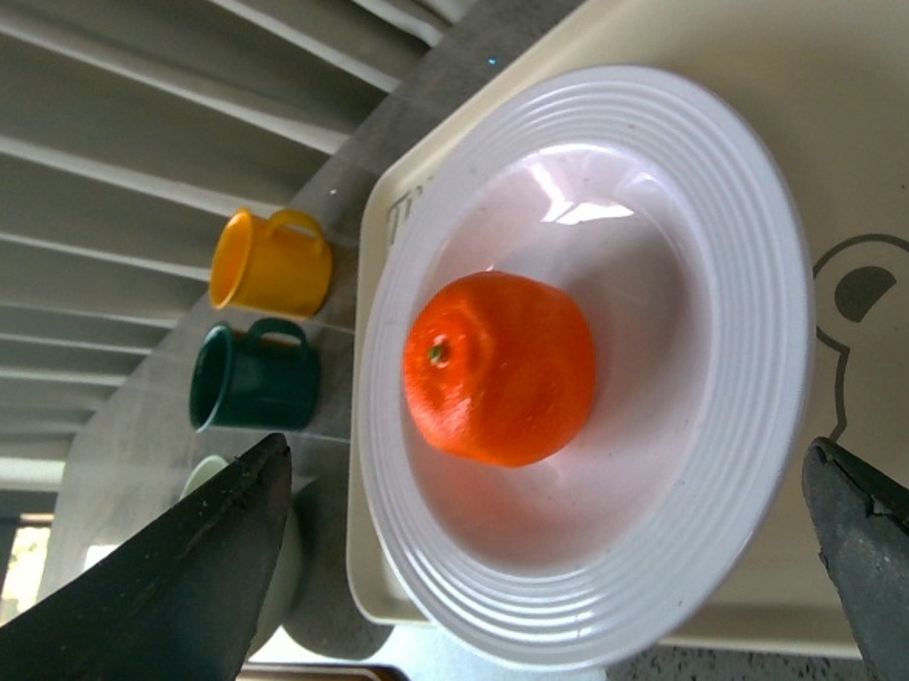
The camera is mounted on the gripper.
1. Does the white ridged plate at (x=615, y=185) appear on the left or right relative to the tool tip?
Right
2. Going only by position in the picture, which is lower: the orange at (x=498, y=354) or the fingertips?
The fingertips
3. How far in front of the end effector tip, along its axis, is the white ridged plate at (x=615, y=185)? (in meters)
Roughly 0.161 m
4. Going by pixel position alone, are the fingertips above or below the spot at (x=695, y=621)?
Above
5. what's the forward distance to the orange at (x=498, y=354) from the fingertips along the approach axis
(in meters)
Roughly 0.098 m
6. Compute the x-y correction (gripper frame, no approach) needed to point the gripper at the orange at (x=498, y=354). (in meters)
Left: 0.008 m / down: 0.046 m
